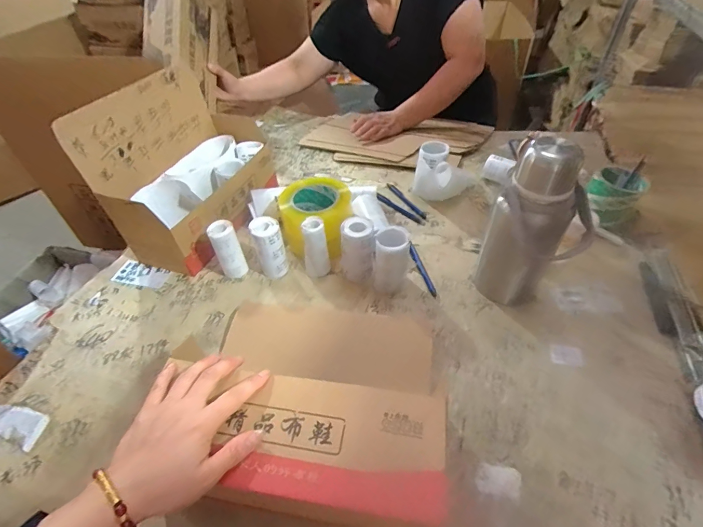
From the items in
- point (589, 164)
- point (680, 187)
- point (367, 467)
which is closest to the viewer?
point (367, 467)

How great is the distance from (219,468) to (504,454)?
12.87 inches

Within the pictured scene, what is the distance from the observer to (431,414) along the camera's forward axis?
360mm

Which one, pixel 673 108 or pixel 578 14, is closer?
pixel 673 108

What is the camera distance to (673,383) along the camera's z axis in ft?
1.615

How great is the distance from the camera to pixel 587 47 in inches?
77.57

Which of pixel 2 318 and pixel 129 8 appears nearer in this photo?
pixel 2 318

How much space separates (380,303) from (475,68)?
2.530 feet

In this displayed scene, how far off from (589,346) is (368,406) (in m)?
0.366

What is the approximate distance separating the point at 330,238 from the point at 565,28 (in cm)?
225.8

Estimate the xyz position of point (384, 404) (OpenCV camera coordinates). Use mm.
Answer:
(33, 138, 369)

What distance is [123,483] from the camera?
0.304m

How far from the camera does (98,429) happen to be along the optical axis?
493 mm

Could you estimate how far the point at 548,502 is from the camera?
411 millimetres

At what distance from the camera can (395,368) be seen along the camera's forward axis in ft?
1.751

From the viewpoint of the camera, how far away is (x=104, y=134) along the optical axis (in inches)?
24.04

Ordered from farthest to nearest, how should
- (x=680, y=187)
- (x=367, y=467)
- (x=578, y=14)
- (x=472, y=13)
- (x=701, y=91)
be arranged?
(x=578, y=14), (x=701, y=91), (x=472, y=13), (x=680, y=187), (x=367, y=467)

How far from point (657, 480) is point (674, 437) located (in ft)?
0.201

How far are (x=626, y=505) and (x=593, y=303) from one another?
11.45 inches

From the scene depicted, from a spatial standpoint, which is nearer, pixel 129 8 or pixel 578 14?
pixel 129 8

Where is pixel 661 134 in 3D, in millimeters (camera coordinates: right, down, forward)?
(783, -327, 950)

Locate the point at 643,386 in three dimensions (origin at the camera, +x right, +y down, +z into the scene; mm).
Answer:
(381, 161, 491)

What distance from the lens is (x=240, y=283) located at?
658 mm
